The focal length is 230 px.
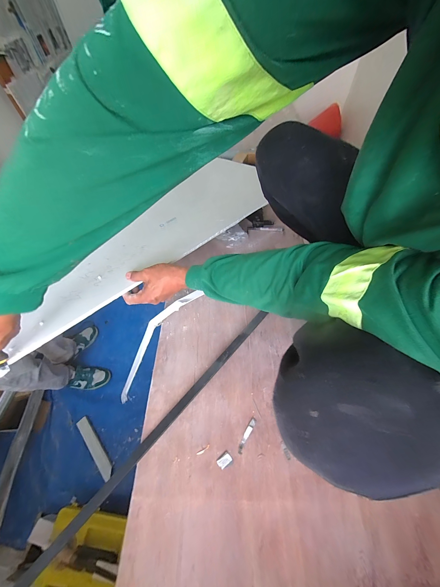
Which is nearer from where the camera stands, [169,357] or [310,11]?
[310,11]

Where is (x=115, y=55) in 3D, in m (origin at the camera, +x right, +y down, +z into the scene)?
(-0.071, -0.162, 0.154)

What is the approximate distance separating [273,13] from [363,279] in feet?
0.69

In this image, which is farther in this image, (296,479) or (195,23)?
(296,479)

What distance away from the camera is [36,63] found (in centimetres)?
142.1

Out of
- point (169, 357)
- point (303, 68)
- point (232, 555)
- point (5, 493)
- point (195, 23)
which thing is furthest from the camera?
point (5, 493)

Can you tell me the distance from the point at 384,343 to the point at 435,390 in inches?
1.76

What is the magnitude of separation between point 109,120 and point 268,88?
12.8cm

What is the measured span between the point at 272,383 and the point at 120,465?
3.022ft

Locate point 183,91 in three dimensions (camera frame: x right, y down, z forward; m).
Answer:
(-0.026, -0.145, 0.163)

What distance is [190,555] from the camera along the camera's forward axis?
1.302 feet

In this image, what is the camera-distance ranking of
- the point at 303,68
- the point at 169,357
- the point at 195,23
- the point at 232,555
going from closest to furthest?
the point at 195,23 → the point at 303,68 → the point at 232,555 → the point at 169,357

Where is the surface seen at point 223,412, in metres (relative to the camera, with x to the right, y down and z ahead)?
(0.009, 0.274, 0.523)

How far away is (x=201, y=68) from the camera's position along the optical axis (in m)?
0.16

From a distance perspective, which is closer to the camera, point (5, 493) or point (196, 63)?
point (196, 63)

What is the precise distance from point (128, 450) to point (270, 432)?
0.87 m

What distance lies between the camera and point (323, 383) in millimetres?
175

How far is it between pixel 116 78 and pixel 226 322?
0.55 meters

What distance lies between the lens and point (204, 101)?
172 mm

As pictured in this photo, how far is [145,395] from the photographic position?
1.20m

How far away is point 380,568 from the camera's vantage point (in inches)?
15.15

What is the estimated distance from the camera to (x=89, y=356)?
4.203ft

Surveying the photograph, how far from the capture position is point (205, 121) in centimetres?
19.0
